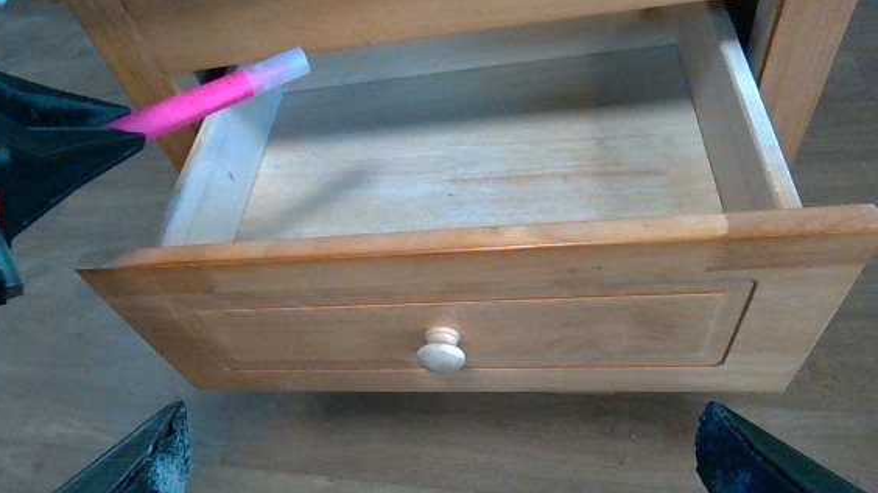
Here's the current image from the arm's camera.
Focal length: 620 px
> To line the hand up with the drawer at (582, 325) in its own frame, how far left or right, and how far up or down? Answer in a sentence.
Move 91 mm to the right and 104 mm down.
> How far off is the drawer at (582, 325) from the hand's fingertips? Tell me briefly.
Around 225 mm to the drawer at (582, 325).
